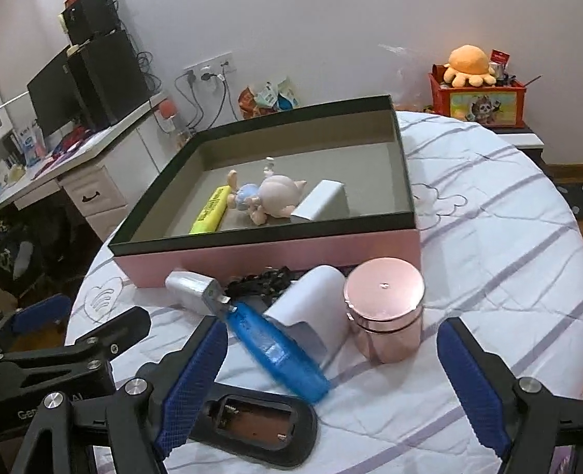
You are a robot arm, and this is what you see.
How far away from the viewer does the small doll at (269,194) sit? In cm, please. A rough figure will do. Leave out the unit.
30

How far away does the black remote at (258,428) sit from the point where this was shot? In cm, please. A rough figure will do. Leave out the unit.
17

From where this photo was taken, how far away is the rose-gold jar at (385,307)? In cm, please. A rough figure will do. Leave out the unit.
16

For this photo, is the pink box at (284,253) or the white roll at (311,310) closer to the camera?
white roll

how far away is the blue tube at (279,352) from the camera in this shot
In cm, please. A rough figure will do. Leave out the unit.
20

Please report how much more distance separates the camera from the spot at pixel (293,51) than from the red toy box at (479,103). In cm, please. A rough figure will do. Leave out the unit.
23

